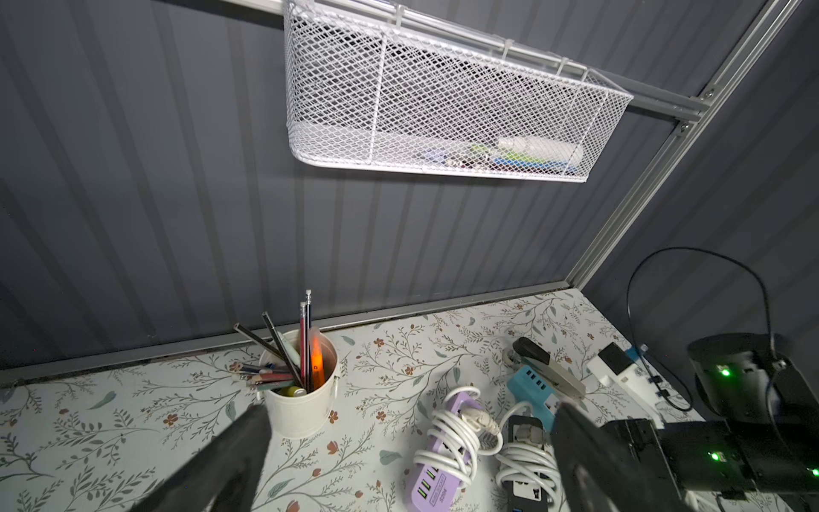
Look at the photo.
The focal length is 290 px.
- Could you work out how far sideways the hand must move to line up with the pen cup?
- left 13.7 cm
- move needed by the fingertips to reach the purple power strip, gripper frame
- right 2.6 cm, down 30.5 cm, forward 13.3 cm
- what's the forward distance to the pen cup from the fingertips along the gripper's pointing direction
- 17.5 cm
